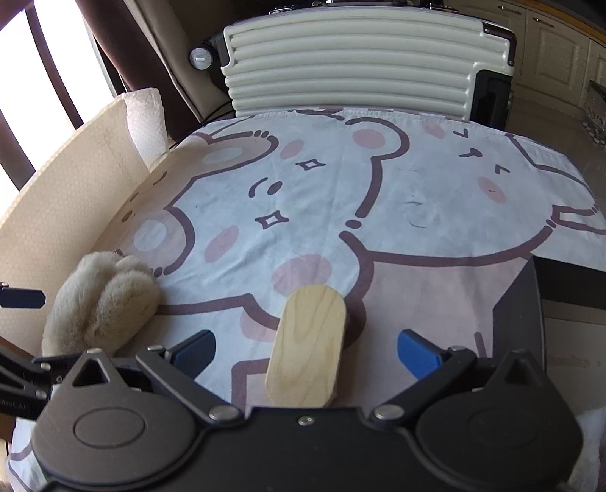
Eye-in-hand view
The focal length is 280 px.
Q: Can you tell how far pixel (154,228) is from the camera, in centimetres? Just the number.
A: 32
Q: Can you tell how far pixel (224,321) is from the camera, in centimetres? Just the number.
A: 22
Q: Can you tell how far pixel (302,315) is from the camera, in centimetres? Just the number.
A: 19
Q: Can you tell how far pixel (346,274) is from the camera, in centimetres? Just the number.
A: 23
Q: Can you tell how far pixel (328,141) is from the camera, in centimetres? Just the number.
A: 37
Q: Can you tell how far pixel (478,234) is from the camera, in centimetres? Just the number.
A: 24
